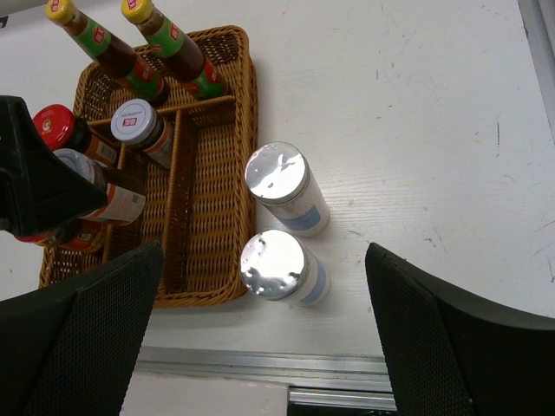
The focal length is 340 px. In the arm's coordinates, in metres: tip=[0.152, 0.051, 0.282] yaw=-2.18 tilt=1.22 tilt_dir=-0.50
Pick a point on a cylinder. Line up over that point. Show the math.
Cylinder: at (280, 179)
Where the gripper would land: (336, 296)
Error right in the picture ≈ -0.029 m
Error up in the picture ≈ 0.090 m
Picture right, in the arm's axes = (cos(yaw), sin(yaw)) = (cos(-2.18), sin(-2.18)) = (-0.572, -0.820)
Picture up, in the arm's axes = (-sin(yaw), cos(yaw)) = (0.820, -0.572)
Move = error right * picture right + error up * picture up = -0.029 * (-0.572, -0.820) + 0.090 * (0.820, -0.572) = (0.090, -0.028) m
New position = tip + move = (0.152, 0.051) + (0.090, -0.028) = (0.242, 0.023) m
Distance to move = sqrt(0.090^2 + (-0.028)^2) = 0.094 m
Lined up before moving (within 0.02 m)? 0.094 >= 0.02, so no
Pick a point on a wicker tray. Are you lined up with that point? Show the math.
Wicker tray: at (199, 208)
Where the gripper would land: (336, 296)
Error right in the picture ≈ -0.187 m
Error up in the picture ≈ 0.122 m
Picture right, in the arm's axes = (cos(yaw), sin(yaw)) = (cos(-2.18), sin(-2.18)) = (-0.572, -0.820)
Picture up, in the arm's axes = (-sin(yaw), cos(yaw)) = (0.820, -0.572)
Move = error right * picture right + error up * picture up = -0.187 * (-0.572, -0.820) + 0.122 * (0.820, -0.572) = (0.207, 0.084) m
New position = tip + move = (0.152, 0.051) + (0.207, 0.084) = (0.359, 0.135) m
Distance to move = sqrt(0.207^2 + 0.084^2) = 0.223 m
Lined up (within 0.02 m)? 0.223 >= 0.02, so no
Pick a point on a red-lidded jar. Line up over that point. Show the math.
Red-lidded jar: at (62, 130)
Where the gripper would land: (336, 296)
Error right in the picture ≈ -0.303 m
Error up in the picture ≈ 0.186 m
Picture right, in the arm's axes = (cos(yaw), sin(yaw)) = (cos(-2.18), sin(-2.18)) = (-0.572, -0.820)
Picture up, in the arm's axes = (-sin(yaw), cos(yaw)) = (0.820, -0.572)
Move = error right * picture right + error up * picture up = -0.303 * (-0.572, -0.820) + 0.186 * (0.820, -0.572) = (0.326, 0.142) m
New position = tip + move = (0.152, 0.051) + (0.326, 0.142) = (0.478, 0.193) m
Distance to move = sqrt(0.326^2 + 0.142^2) = 0.356 m
Lined up before moving (within 0.02 m)? 0.356 >= 0.02, so no
